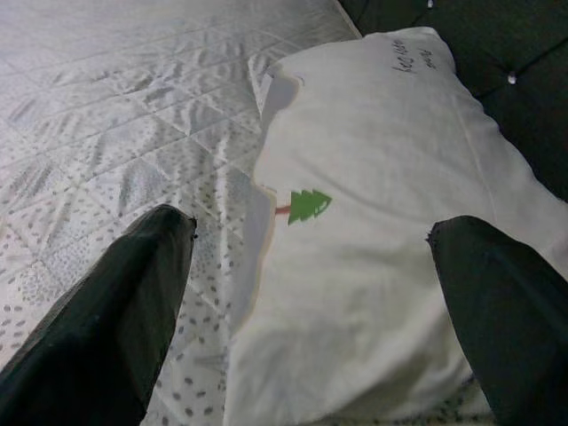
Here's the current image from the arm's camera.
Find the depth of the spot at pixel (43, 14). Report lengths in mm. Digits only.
949
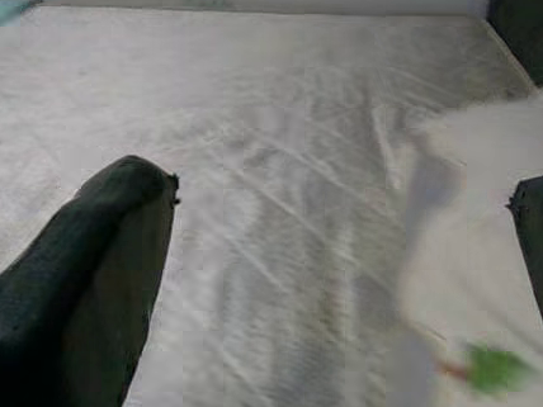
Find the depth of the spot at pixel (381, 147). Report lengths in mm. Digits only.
807
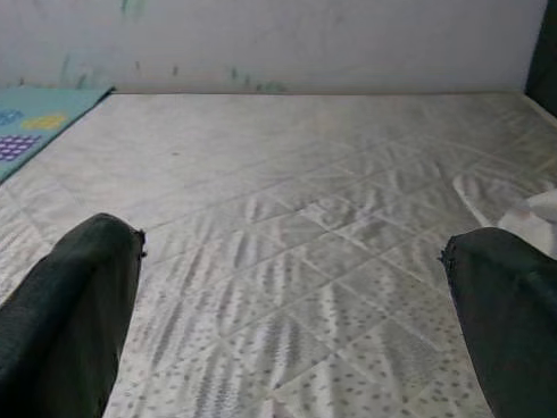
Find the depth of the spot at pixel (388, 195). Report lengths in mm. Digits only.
871
